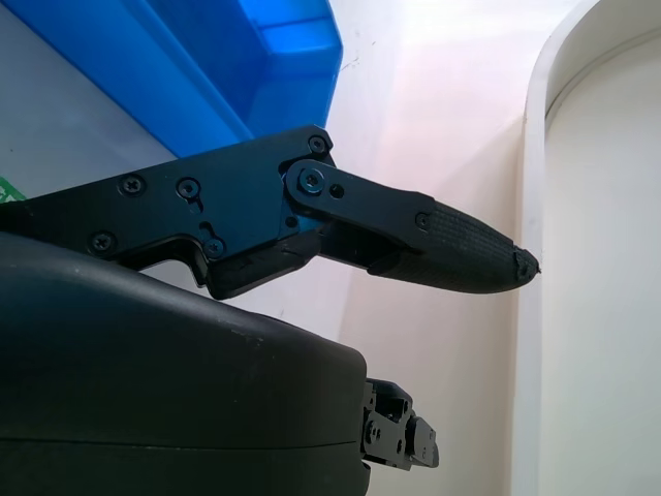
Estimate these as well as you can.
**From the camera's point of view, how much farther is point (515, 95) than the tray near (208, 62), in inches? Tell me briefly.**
19.6 inches.

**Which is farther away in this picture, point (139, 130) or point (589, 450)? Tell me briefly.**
My answer is point (589, 450).

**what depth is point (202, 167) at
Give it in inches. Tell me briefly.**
I'd estimate 3.1 inches.

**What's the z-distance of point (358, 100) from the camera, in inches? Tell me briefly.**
24.3 inches, roughly.

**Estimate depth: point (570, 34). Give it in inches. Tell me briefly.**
Around 25.8 inches.

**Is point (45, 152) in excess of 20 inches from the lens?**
nope

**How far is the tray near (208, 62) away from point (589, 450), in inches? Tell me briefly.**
Looks like 26.3 inches.

